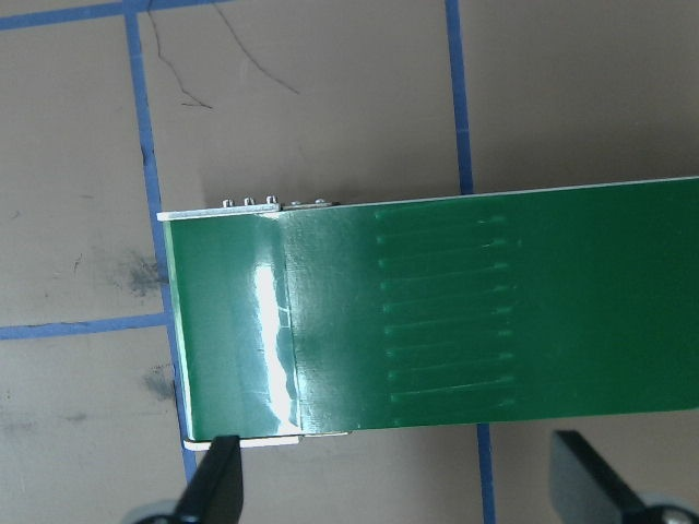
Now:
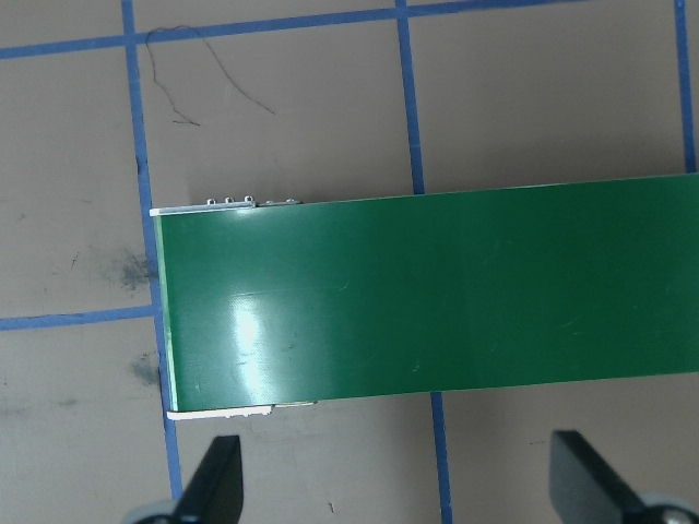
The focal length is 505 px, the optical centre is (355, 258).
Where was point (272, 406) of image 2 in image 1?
[300, 436]
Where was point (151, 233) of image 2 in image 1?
[160, 233]
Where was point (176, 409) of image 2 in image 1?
[194, 439]
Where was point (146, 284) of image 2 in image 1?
[157, 289]
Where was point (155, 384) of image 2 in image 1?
[170, 399]
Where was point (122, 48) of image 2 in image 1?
[121, 17]
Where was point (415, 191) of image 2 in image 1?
[462, 185]
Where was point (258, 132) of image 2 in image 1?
[279, 116]
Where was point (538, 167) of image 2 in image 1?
[608, 155]
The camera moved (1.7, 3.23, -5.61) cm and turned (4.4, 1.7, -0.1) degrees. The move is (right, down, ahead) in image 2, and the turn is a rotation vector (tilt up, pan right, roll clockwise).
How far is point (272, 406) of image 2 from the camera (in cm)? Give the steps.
Same point in image 1: (300, 436)
Lens distortion: small
With the camera's turn undone = (300, 436) rotated by (-4.4, -1.7, 0.1) degrees = (282, 482)
Parallax in y = 482 - 406 = 76 px
Pixels from centre = 482 - 258 = 224 px
Depth = (focal length * move down - pixels from centre * move ahead) / parallax = (505 * 3.23 - 224 * (-5.61)) / 76 = (1631.15 - (-1256.64)) / 76 = 2887.79 / 76 = 38.0 cm
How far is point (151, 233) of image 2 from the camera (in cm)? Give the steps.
Same point in image 1: (160, 233)
Lens distortion: small
With the camera's turn undone = (160, 233) rotated by (-4.4, -1.7, 0.1) degrees = (143, 271)
Parallax in y = 271 - 233 = 38 px
Pixels from centre = 271 - 258 = 13 px
Depth = (focal length * move down - pixels from centre * move ahead) / parallax = (505 * 3.23 - 13 * (-5.61)) / 38 = (1631.15 - (-72.93)) / 38 = 1704.08 / 38 = 44.8 cm
